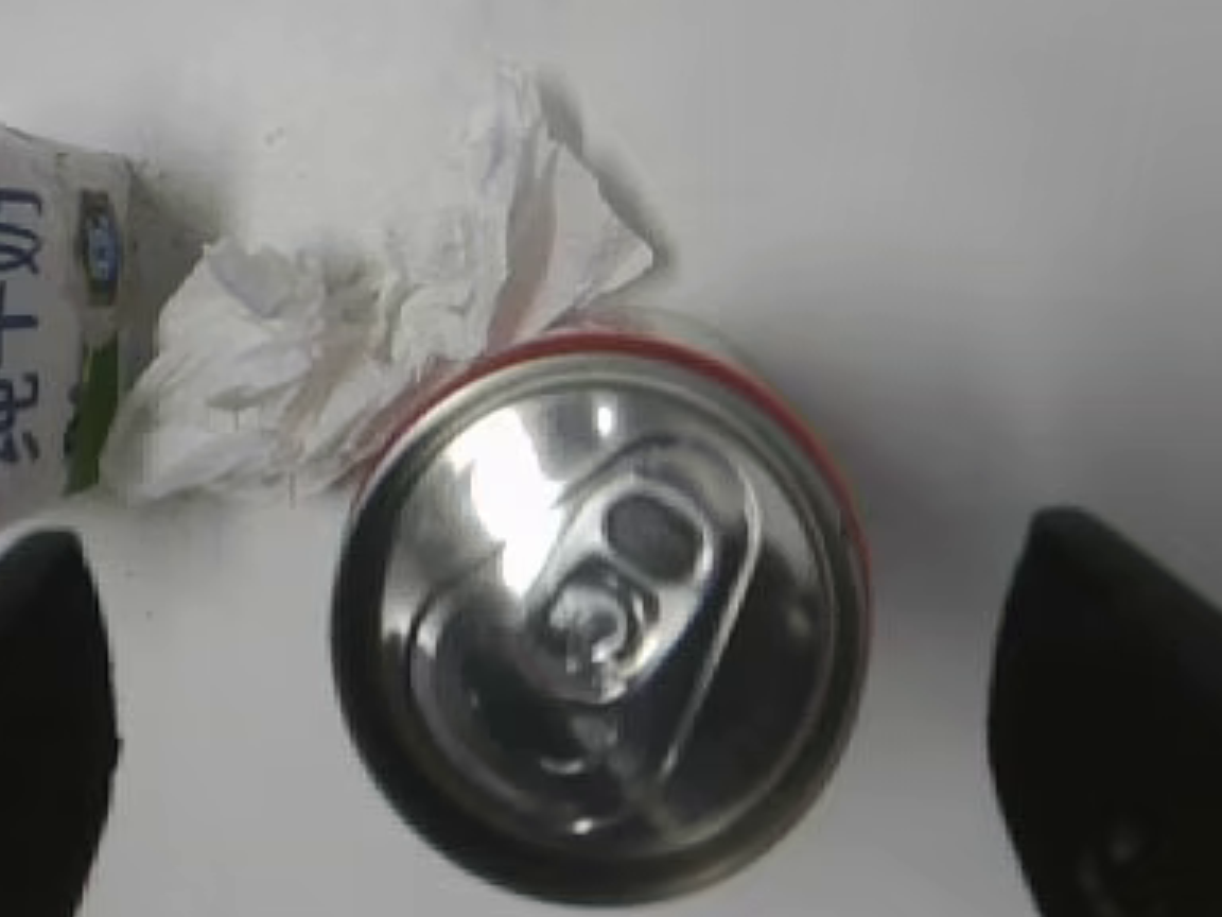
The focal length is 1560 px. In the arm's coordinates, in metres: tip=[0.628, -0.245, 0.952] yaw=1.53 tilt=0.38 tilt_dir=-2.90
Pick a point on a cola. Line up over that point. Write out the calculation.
Cola: at (606, 616)
Where the gripper would land: (589, 562)
Offset right in the picture: about 0.002 m
Offset up in the picture: about -0.005 m
Picture right, in the arm's axes = (cos(yaw), sin(yaw)) = (cos(1.53), sin(1.53)) = (0.041, 0.999)
Picture up, in the arm's axes = (-sin(yaw), cos(yaw)) = (-0.999, 0.041)
Move = offset right * picture right + offset up * picture up = 0.002 * (0.041, 0.999) + (-0.005) * (-0.999, 0.041) = (0.005, 0.002) m
Goal = tip + move = (0.628, -0.245) + (0.005, 0.002) = (0.633, -0.243) m
Length of the move = sqrt(0.005^2 + 0.002^2) = 0.005 m
Lined up before the move (within 0.02 m)? 0.005 < 0.02, so yes
